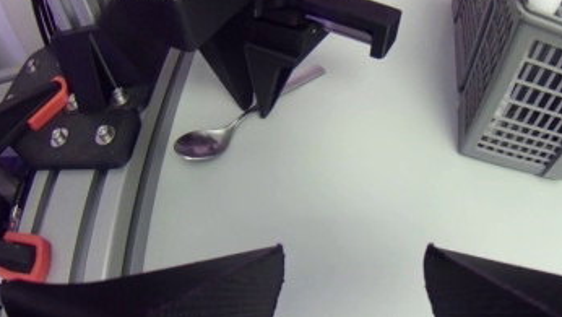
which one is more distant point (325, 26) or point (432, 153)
point (432, 153)
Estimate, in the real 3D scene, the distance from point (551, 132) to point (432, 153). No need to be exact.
3 inches
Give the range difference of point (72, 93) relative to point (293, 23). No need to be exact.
2 inches
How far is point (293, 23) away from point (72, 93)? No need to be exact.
7 inches
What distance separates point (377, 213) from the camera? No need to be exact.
8 inches
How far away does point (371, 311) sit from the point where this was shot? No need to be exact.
7 inches
